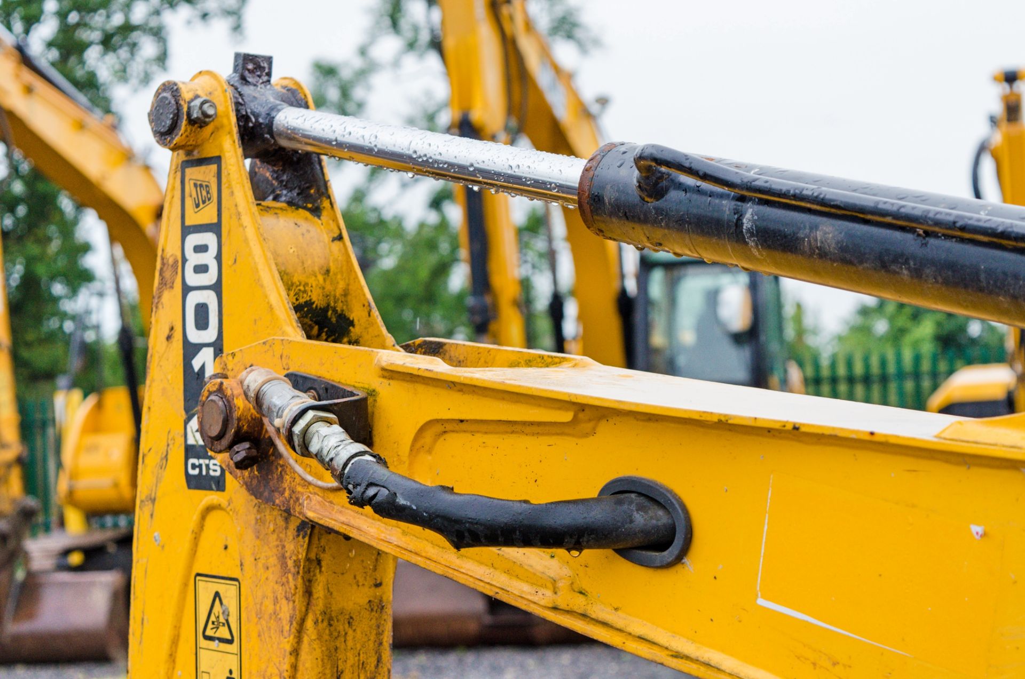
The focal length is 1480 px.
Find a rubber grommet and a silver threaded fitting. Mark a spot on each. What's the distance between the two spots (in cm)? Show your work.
Rubber grommet: at (670, 508), depth ~ 93.4 cm
Silver threaded fitting: at (334, 447), depth ~ 100.1 cm
Difference across the image ~ 22.2 cm
Depth difference = 100.1 - 93.4 = 6.7 cm
Distance = sqrt(difference across the image**2 + depth difference**2) = sqrt(22.2**2 + 6.7**2) = 23.2 cm
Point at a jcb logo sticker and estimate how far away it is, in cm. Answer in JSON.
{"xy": [200, 307], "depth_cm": 118.0}
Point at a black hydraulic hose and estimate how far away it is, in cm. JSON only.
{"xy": [510, 513], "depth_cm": 92.4}
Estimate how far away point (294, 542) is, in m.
1.099
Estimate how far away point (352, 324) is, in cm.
123.5
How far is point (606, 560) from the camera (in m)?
0.967
